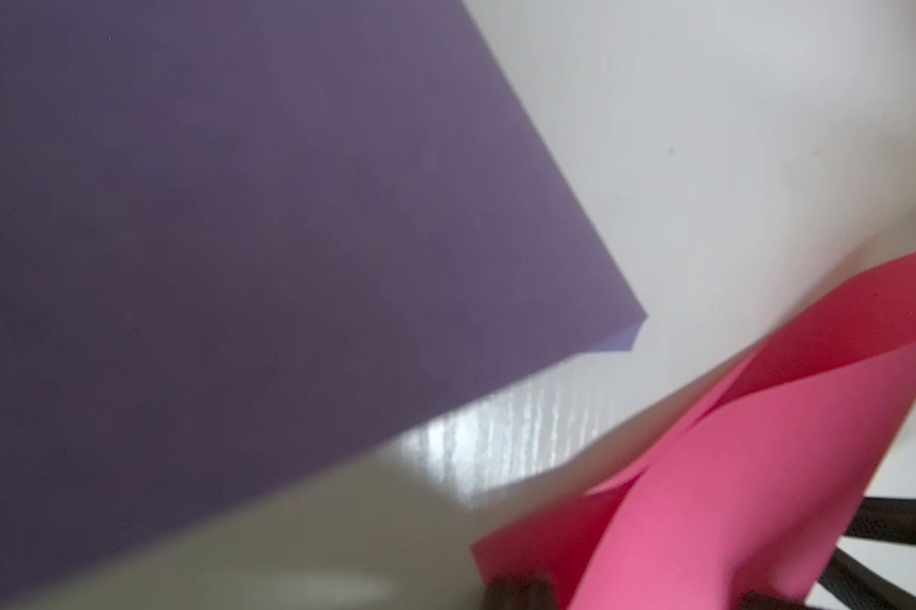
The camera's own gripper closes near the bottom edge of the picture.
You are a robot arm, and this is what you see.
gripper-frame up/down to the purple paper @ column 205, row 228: up 7.3cm
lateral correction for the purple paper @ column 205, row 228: left
